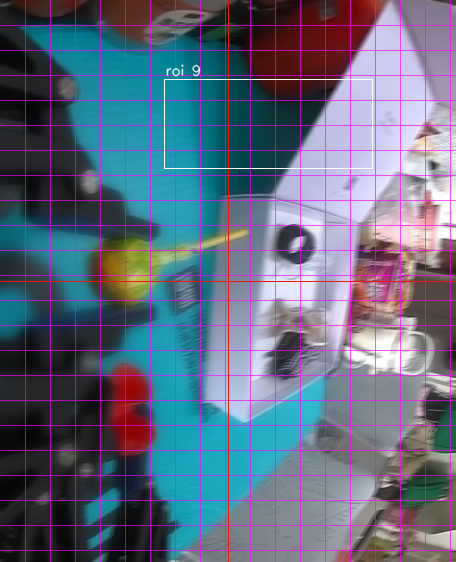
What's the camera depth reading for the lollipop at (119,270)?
About 10.2 centimetres from the camera.
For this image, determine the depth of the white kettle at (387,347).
55.8 centimetres or so.
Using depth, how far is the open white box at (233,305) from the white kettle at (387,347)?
About 43.1 centimetres apart.
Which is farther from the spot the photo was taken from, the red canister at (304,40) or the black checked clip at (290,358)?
The black checked clip is more distant.
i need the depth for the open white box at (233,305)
The depth is 29.0 centimetres.
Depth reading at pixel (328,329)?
I'd say 45.2 centimetres.
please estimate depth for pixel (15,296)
Maybe 17.0 centimetres.
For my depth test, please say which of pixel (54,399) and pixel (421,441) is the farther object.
Farther: pixel (421,441)
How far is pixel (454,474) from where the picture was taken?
157.0 centimetres.
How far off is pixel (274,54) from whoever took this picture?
About 25.5 centimetres.
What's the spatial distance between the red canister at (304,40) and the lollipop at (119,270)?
Around 28.2 centimetres, point to point.
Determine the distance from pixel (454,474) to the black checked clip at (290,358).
Roughly 249.1 centimetres in a straight line.
